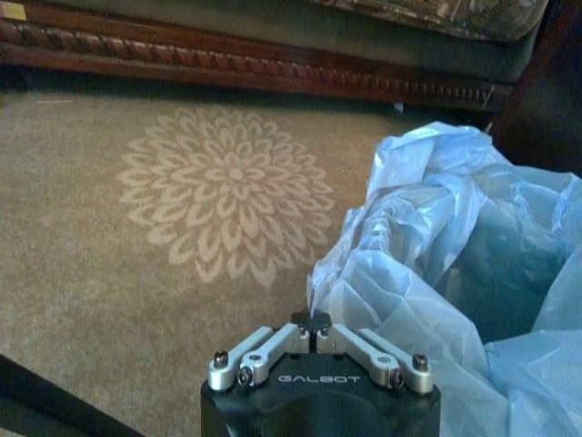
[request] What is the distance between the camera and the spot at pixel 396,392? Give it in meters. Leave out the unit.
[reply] 0.116
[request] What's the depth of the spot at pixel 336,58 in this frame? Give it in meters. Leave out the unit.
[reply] 0.770
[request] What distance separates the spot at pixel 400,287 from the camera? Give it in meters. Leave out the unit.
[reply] 0.183
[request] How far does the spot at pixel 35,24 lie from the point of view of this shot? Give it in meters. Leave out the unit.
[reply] 0.504
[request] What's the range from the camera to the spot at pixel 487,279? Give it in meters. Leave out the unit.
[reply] 0.294
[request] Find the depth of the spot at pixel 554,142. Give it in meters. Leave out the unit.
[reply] 0.511
